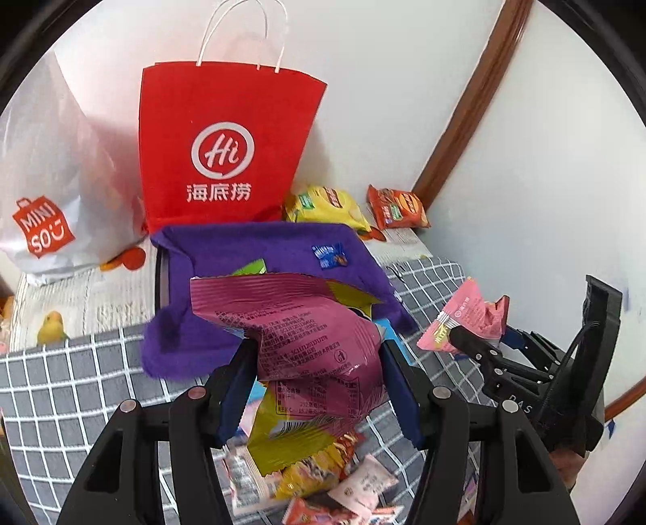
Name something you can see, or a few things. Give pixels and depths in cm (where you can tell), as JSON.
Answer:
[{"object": "pink packet", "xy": [468, 319], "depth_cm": 19.4}, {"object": "white plastic bag", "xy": [49, 182]}]

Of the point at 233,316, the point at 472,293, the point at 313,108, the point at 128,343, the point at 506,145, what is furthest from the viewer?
the point at 506,145

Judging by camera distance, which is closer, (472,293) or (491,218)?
(472,293)

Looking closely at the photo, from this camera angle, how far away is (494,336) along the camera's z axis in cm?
18.1

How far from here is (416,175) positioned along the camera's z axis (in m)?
0.646

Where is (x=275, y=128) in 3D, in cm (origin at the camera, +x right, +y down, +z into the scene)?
(-5.6, -19.8, 27.6)

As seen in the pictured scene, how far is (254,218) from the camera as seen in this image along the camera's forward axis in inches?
15.08

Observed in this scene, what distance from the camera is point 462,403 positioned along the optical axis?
0.208 ft

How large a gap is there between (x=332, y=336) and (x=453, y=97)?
70.0cm

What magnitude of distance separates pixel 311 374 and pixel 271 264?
0.303m

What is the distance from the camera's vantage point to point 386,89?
38.4cm

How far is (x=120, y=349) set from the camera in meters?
0.214

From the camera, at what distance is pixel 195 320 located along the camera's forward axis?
0.281 meters

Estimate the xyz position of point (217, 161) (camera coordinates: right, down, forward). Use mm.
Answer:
(-134, -158, 283)

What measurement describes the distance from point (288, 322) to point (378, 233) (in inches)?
19.64

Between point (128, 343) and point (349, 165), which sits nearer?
point (128, 343)

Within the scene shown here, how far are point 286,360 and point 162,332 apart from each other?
208mm

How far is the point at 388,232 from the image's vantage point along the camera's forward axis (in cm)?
57.6
